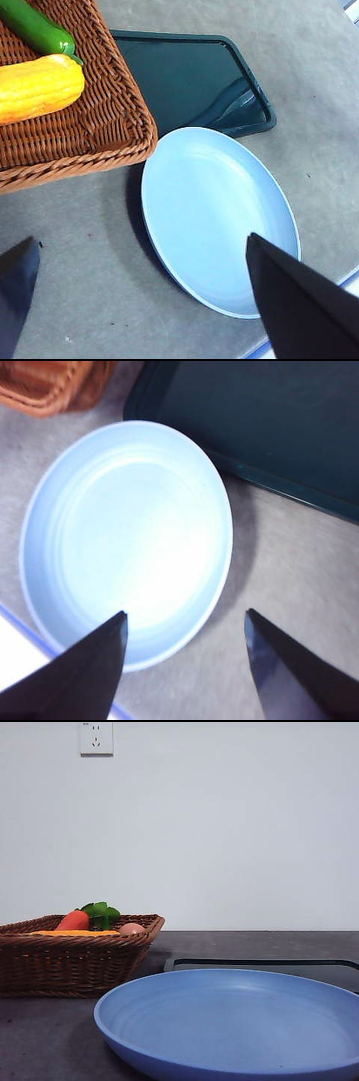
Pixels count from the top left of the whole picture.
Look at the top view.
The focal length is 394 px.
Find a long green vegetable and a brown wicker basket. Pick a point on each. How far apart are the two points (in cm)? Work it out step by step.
Long green vegetable: pixel (16, 12), depth ~ 37.4 cm
Brown wicker basket: pixel (37, 175), depth ~ 27.0 cm
Offset in the image plane ~ 15.5 cm
Depth offset = 37.4 - 27.0 = 10.4 cm
Straight-line distance = sqrt(offset in the image plane**2 + depth offset**2) = sqrt(15.5**2 + 10.4**2) = 18.7 cm
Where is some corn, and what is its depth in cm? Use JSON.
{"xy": [2, 94], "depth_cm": 29.6}
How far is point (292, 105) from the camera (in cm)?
63.0
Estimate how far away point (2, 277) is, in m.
0.096
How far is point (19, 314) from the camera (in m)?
0.107
